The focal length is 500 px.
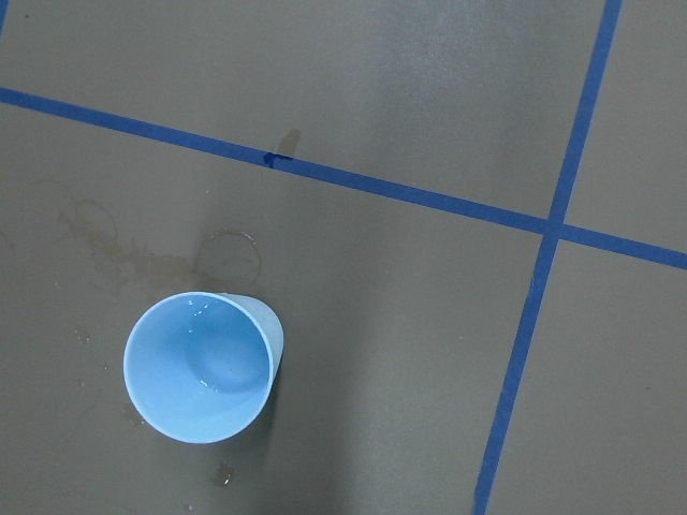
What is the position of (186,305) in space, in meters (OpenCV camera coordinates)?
(-0.093, 0.029, 0.293)

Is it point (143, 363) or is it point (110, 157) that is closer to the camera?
point (143, 363)

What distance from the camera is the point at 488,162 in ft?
1.056

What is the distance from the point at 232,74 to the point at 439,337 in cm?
22.3

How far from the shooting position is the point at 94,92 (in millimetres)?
338

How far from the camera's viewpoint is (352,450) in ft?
1.086

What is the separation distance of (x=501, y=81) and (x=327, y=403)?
0.241m

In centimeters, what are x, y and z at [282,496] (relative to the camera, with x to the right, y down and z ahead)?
(-4.1, 16.3, 33.5)

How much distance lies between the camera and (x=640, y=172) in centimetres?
31.6

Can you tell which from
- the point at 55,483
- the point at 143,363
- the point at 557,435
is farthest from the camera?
the point at 55,483

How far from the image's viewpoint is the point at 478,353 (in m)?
0.325

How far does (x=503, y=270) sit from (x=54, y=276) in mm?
305

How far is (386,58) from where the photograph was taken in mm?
325

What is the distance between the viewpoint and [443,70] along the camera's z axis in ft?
1.059

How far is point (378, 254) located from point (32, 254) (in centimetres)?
23.9

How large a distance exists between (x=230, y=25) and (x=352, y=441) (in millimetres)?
291

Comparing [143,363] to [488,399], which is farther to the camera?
[488,399]

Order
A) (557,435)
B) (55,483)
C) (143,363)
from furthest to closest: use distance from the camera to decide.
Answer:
(55,483) > (557,435) > (143,363)

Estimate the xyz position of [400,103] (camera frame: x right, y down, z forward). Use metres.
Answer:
(0.038, -0.100, 0.325)

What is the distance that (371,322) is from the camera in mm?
329

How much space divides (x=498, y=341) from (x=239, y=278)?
6.94 inches

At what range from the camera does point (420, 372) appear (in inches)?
12.89

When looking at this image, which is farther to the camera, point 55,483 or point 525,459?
point 55,483
